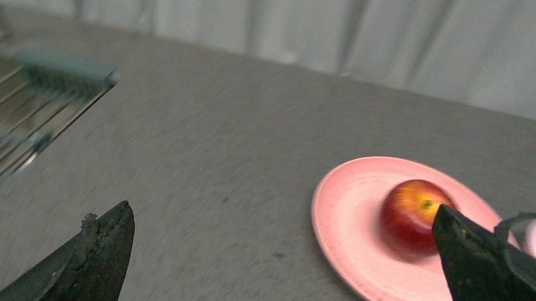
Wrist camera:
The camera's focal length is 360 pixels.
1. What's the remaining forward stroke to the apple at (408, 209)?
Roughly 8.1 in.
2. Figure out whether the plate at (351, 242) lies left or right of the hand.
Right!
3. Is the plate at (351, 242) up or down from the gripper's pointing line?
Go down.
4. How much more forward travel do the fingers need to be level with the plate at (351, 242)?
The plate at (351, 242): 8.6 in.
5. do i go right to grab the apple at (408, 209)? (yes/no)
yes
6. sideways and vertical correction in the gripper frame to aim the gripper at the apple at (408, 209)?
Move the gripper 6.1 in right and 6.7 in down.
